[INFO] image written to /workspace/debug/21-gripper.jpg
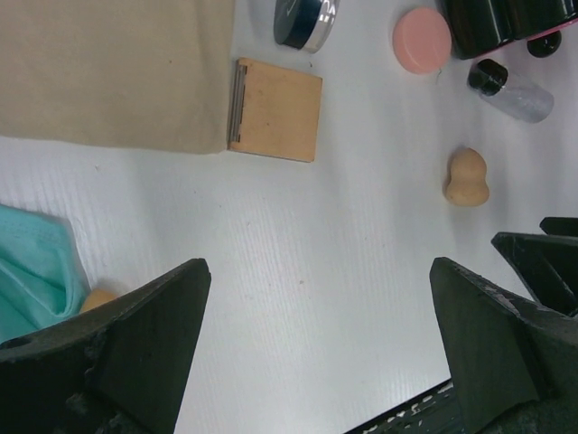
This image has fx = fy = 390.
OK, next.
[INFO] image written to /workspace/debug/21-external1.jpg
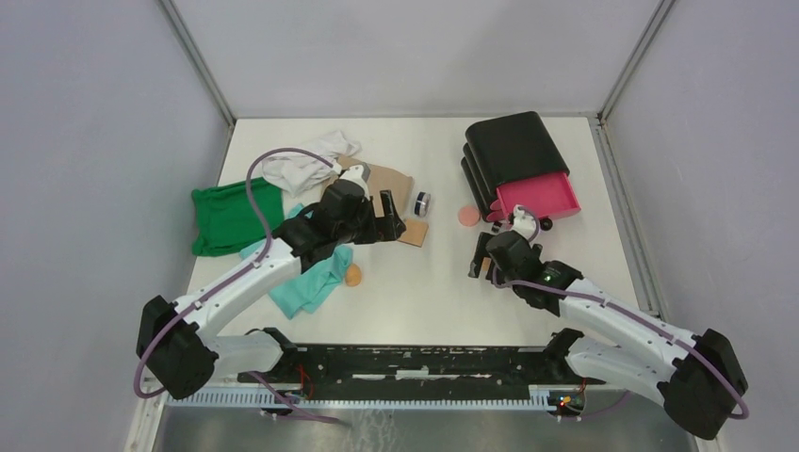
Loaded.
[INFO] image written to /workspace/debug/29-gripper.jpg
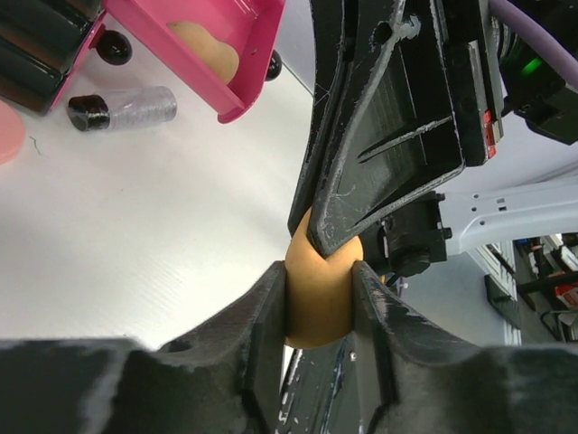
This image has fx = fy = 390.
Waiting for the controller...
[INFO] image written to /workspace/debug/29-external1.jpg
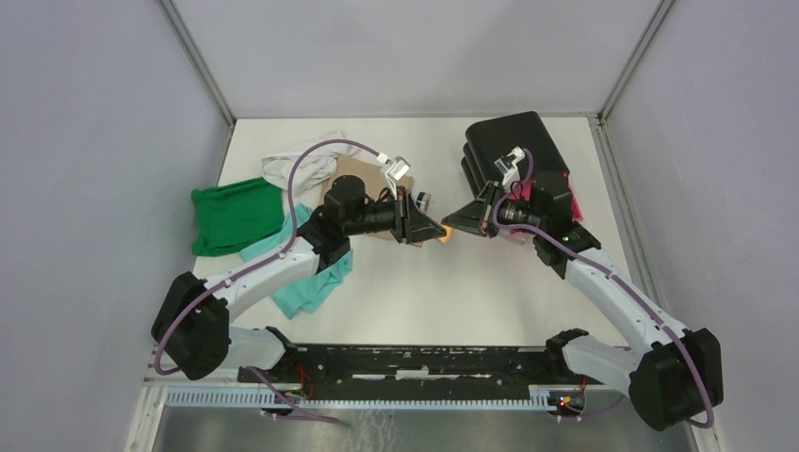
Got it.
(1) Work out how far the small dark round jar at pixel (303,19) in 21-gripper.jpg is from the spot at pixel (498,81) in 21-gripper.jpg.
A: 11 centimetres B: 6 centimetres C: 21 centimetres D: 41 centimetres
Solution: C
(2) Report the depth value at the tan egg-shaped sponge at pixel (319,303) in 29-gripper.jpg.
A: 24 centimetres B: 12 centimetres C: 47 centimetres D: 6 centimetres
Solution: B
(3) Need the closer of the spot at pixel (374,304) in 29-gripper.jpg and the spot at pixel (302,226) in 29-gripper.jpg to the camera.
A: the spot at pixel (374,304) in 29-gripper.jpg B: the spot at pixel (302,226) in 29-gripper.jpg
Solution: A
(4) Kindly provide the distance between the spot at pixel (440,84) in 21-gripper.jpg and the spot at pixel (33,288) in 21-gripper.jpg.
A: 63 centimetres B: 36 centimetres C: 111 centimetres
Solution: B
